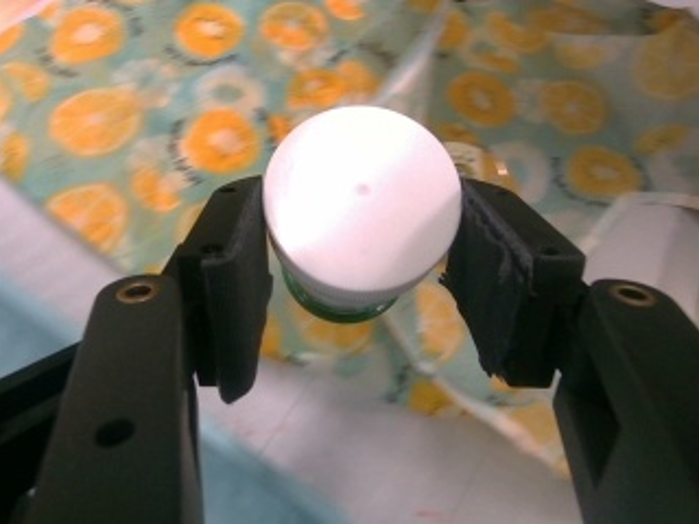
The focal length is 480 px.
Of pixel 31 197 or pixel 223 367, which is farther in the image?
pixel 31 197

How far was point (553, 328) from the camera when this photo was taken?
83mm

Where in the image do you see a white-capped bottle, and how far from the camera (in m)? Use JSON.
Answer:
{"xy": [361, 215], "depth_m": 0.087}

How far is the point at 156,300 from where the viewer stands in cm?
7.2

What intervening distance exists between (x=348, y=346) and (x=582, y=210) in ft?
0.586

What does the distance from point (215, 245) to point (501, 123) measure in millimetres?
291

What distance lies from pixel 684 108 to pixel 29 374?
1.244 ft

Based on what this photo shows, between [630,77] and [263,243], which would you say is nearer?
[263,243]

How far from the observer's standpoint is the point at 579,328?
77 millimetres

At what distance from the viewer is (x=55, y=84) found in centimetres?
28.2

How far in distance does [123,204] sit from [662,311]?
25.3 cm

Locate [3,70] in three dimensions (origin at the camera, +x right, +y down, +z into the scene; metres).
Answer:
(-0.212, -0.117, 0.278)

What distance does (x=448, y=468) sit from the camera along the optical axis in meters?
0.237

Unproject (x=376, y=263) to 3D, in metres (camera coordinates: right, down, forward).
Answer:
(0.005, 0.000, 0.086)

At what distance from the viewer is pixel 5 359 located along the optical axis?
0.222 meters

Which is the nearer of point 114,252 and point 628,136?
point 114,252

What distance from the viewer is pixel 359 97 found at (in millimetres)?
316

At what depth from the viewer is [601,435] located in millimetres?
71
